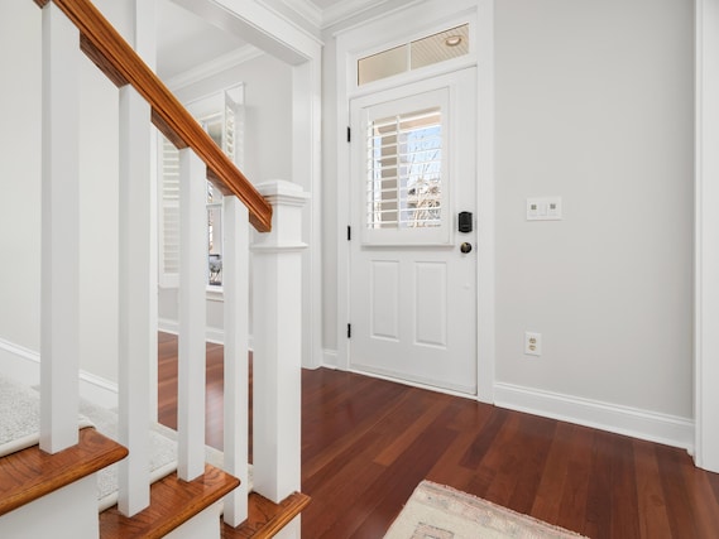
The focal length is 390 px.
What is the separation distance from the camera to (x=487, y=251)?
2.35 m

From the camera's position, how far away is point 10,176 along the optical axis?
1.88m

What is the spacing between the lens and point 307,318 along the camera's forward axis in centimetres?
302

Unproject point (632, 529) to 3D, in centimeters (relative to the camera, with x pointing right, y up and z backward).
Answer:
(91, -87, -132)

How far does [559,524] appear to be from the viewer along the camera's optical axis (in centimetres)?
134

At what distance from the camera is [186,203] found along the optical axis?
868 mm

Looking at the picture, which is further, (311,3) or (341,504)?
(311,3)

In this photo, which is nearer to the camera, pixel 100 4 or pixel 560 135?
pixel 100 4

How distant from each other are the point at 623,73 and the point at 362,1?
5.74 ft

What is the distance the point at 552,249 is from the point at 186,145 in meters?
1.94

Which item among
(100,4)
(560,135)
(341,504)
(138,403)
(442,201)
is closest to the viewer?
(138,403)

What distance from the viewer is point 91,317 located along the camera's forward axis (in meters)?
1.96

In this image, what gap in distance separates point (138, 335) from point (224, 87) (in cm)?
356

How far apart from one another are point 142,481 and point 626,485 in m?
1.72

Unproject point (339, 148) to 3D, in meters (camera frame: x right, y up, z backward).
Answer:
(-0.15, 0.90, -2.90)

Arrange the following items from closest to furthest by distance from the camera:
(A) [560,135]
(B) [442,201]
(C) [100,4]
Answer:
(C) [100,4], (A) [560,135], (B) [442,201]

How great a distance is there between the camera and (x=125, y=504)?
2.58 feet

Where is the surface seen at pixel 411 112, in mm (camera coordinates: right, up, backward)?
(343, 1042, -2615)

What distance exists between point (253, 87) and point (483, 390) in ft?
10.2

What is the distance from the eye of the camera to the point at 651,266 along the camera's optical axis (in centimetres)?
192

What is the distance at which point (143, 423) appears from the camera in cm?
79

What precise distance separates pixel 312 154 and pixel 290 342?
6.91ft
